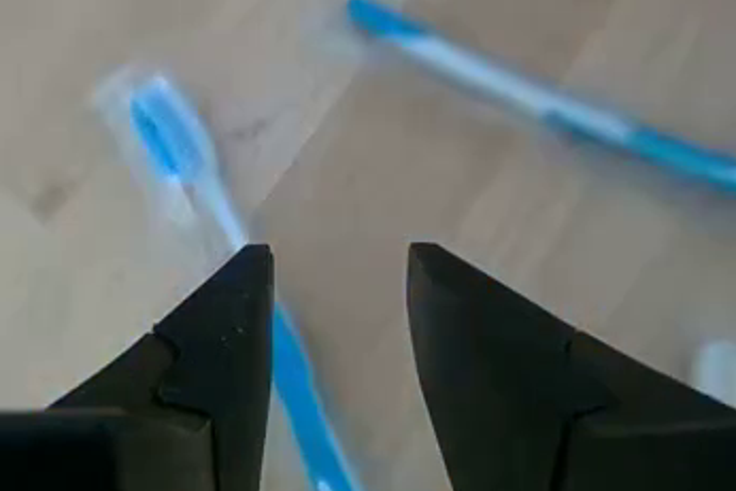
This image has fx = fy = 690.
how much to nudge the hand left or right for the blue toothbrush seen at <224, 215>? 23 mm left
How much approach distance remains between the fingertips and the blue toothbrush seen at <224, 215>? 75 mm
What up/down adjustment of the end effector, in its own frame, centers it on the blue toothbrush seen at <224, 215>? 27 mm down
